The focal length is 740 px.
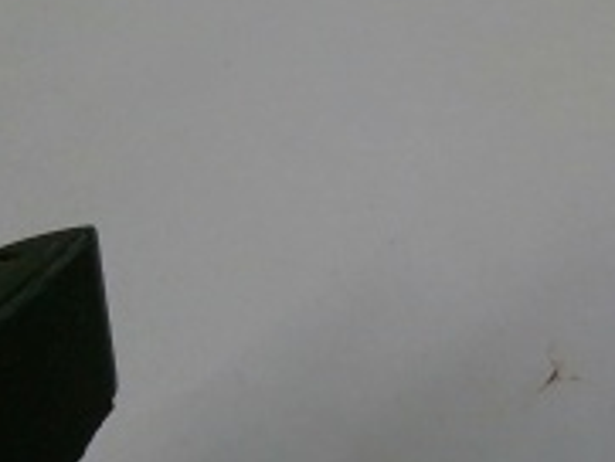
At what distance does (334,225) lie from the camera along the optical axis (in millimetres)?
204

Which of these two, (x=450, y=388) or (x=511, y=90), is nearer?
(x=450, y=388)

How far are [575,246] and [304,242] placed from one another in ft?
0.237

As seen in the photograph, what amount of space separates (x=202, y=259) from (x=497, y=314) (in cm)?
8.3

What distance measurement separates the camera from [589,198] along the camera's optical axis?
0.187 m

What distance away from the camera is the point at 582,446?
0.500ft

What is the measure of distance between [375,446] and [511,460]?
31mm

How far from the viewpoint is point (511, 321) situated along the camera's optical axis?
17.4cm

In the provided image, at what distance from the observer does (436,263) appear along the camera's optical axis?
0.189 m

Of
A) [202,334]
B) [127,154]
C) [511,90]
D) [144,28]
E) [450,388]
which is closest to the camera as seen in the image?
[450,388]

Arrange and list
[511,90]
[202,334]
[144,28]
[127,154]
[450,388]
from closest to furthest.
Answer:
[450,388] → [202,334] → [511,90] → [127,154] → [144,28]

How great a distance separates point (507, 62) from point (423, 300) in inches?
3.39

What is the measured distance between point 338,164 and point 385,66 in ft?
0.135

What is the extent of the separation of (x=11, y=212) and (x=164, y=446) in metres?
0.099

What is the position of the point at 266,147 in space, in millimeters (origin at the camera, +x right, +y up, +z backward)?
(-11, 25, -228)

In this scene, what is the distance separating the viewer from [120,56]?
27.2 cm

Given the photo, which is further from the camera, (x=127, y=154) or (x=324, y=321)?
(x=127, y=154)

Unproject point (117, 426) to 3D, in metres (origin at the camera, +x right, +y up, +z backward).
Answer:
(-0.045, -0.048, -0.187)

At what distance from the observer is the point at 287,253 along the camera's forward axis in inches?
8.02

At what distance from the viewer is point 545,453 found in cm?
15.4

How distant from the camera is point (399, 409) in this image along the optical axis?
6.66 inches

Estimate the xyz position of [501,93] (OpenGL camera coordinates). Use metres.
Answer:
(0.058, 0.041, -0.216)
